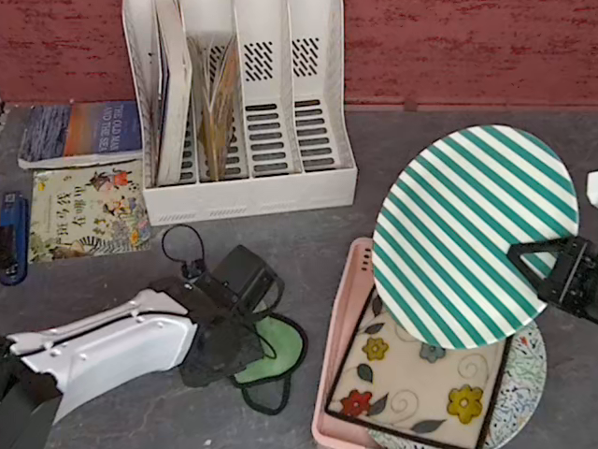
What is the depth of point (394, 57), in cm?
118.7
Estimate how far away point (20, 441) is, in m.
0.442
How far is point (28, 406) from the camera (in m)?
0.449
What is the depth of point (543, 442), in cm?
86.7
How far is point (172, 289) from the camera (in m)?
0.659
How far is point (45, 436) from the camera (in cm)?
46.8
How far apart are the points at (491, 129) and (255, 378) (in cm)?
43.4
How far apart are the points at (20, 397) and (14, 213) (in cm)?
65.8
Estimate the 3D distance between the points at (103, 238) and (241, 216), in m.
0.217
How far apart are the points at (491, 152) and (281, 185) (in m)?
0.359
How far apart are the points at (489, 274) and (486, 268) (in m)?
0.008
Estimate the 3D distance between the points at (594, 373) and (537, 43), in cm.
55.4
